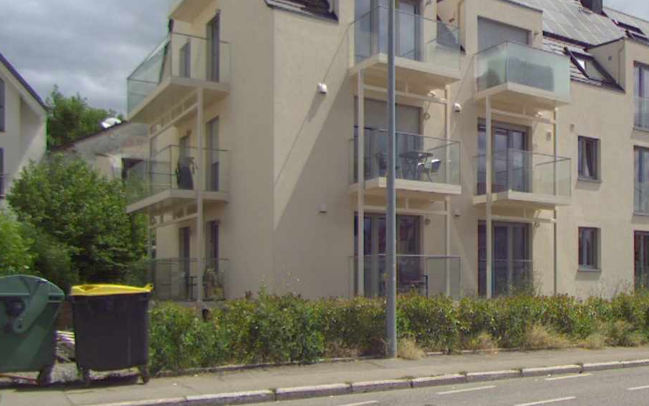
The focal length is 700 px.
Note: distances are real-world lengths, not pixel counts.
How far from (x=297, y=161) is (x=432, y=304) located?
5.38m

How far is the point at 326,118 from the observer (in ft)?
57.4

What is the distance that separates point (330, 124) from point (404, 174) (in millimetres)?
3048

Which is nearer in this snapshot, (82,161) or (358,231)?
(358,231)

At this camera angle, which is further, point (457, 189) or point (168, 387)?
point (457, 189)

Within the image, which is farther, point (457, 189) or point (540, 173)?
point (540, 173)

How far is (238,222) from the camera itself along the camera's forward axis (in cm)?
1845

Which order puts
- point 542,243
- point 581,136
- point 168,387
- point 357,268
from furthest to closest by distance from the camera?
point 581,136 → point 542,243 → point 357,268 → point 168,387

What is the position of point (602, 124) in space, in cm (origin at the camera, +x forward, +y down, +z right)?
(2176, -249, 892)

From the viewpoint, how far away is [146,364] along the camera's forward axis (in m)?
11.1

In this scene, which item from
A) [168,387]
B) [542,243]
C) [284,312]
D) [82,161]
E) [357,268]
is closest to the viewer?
[168,387]

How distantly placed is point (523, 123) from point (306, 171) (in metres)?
7.25

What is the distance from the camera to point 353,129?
16.8 metres

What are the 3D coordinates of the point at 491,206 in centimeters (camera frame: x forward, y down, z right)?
(1955, 8, 470)

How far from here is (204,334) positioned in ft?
37.3

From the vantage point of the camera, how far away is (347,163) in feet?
58.1

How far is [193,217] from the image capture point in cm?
1897

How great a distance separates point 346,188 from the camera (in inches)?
690

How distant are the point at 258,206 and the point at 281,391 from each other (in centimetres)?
804

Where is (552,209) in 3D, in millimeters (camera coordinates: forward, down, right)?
(19505, 117, 6515)

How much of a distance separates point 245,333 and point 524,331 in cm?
569

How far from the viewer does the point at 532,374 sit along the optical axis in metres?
10.9

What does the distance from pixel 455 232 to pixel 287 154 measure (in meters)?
5.07
